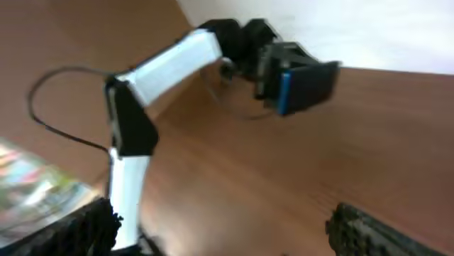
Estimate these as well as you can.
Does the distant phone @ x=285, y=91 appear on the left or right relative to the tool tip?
right
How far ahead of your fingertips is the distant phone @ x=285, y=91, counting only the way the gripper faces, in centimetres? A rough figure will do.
26
